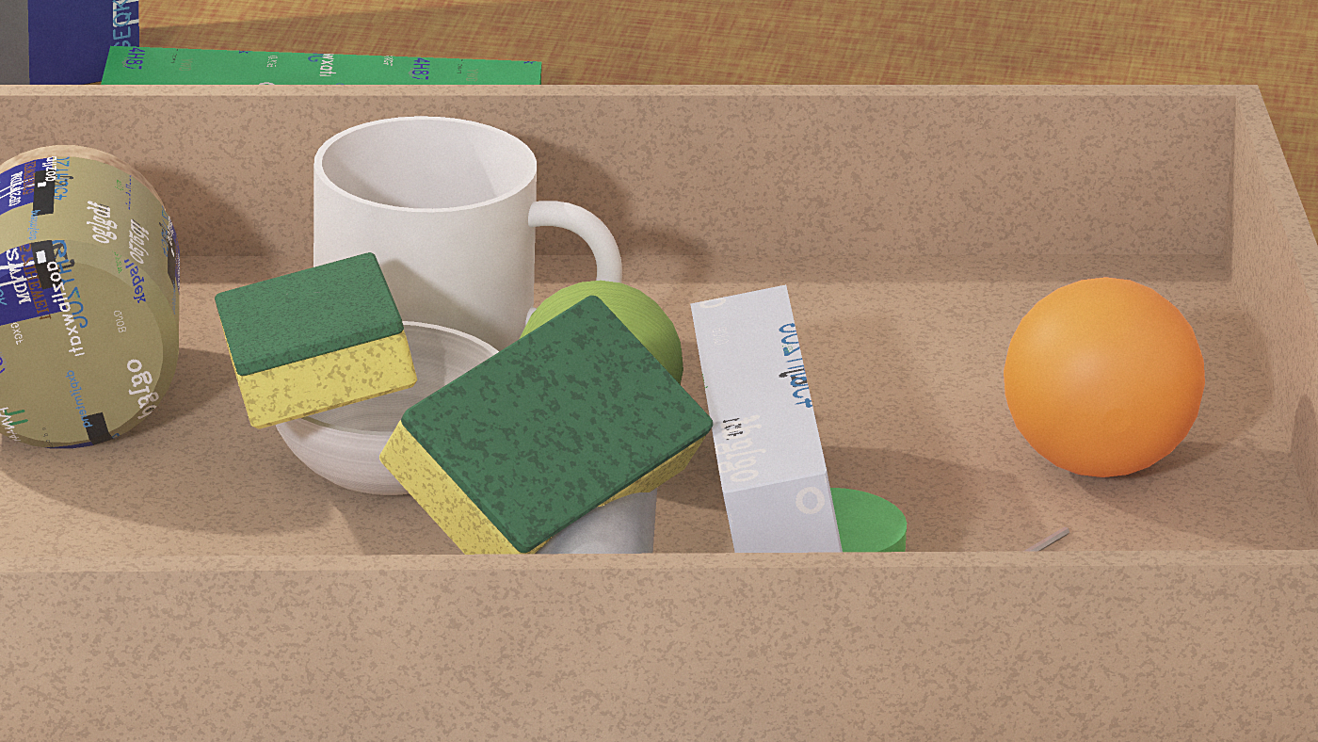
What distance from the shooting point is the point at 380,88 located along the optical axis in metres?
2.38

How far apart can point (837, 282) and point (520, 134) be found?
143 mm

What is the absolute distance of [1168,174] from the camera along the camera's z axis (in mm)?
2409

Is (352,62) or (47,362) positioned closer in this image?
(47,362)

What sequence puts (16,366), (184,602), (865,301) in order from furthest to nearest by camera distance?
(865,301)
(16,366)
(184,602)

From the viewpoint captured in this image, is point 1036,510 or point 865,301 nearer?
point 1036,510

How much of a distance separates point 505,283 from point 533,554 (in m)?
0.27

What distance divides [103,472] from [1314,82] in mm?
638

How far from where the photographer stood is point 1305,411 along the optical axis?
2.24 metres

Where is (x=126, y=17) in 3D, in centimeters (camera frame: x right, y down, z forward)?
(-23.1, -15.3, 254.3)

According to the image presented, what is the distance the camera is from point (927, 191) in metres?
2.41

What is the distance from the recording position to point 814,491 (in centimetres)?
207.3

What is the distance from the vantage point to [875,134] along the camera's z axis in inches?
94.17

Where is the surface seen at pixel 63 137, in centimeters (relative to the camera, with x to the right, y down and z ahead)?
(-24.0, -9.4, 236.9)

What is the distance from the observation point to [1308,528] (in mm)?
2221

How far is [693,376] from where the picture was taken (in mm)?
2316

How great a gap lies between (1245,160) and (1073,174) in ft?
0.25
